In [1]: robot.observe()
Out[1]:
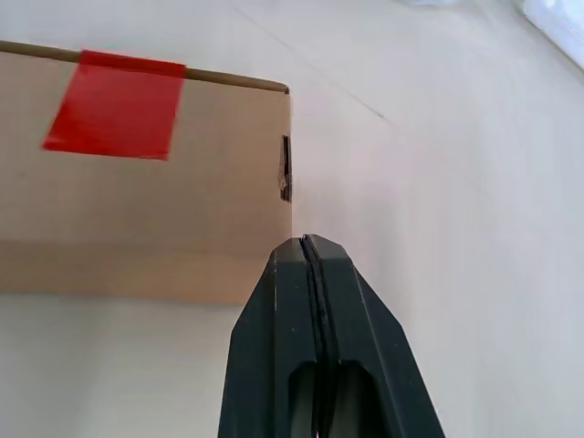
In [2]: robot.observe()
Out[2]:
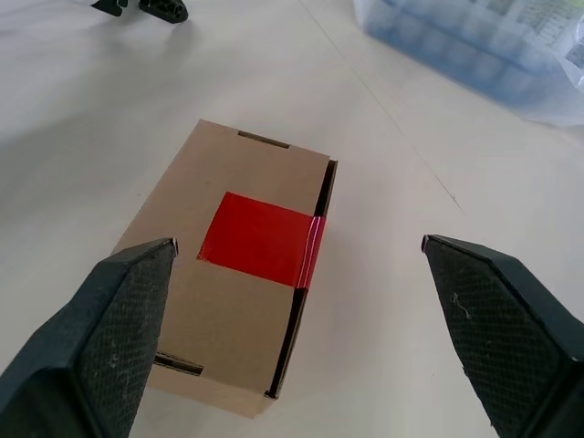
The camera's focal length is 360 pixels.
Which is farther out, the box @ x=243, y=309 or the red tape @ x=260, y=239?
red tape
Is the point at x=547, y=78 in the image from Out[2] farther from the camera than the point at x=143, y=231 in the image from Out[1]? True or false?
True.
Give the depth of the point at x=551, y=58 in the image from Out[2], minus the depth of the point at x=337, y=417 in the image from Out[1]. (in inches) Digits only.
12.8
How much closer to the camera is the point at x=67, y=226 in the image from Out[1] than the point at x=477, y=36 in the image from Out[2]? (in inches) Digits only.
12.1
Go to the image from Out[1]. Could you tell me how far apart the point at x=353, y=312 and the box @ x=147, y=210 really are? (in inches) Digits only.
2.7
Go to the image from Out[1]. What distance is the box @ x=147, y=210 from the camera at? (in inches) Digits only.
4.1
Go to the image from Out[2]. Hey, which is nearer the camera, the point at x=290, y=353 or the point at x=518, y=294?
point at x=518, y=294
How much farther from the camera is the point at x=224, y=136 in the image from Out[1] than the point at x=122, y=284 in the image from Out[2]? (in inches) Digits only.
2.2
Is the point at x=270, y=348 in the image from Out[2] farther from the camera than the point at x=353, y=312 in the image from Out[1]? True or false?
True.
